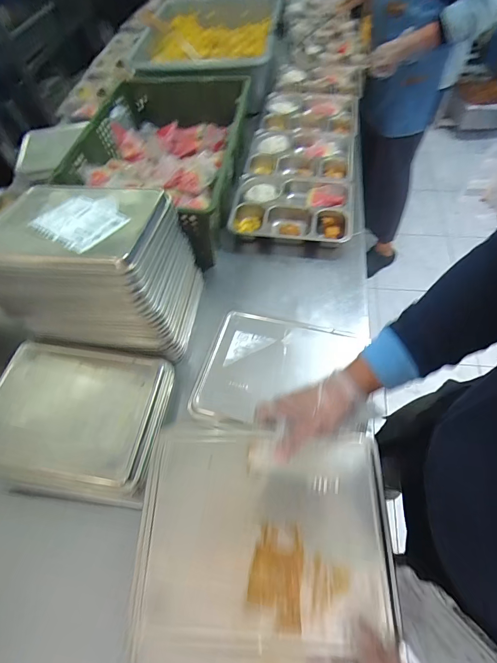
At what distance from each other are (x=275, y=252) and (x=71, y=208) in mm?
435

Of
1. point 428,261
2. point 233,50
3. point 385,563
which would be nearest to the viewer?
point 385,563

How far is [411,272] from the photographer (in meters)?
1.858

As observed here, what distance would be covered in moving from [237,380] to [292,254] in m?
0.369

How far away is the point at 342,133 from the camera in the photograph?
41.57 inches

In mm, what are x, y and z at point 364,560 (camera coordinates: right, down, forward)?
(125, 248, 384)

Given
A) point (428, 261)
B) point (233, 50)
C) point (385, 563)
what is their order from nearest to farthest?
point (385, 563) → point (233, 50) → point (428, 261)

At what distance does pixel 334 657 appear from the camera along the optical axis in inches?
13.63

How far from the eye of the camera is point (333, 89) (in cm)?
114.2

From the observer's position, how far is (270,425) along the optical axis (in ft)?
1.487

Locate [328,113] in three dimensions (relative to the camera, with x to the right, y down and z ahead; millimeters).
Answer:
(247, -672, 1091)

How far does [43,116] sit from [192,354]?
7.507ft

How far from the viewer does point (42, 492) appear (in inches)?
22.50

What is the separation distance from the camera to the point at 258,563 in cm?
38.1

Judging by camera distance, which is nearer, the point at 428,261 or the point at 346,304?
the point at 346,304

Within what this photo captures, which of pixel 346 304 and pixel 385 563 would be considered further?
pixel 346 304

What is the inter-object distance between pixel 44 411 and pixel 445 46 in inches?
60.17

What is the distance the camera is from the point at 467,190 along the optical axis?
2.129 meters

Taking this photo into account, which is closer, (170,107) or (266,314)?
(266,314)

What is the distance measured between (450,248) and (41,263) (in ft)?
6.792

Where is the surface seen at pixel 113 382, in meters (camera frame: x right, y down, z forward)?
(-0.226, 0.086, 0.594)

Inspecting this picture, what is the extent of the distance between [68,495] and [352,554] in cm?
44.1

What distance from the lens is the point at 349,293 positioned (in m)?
0.753
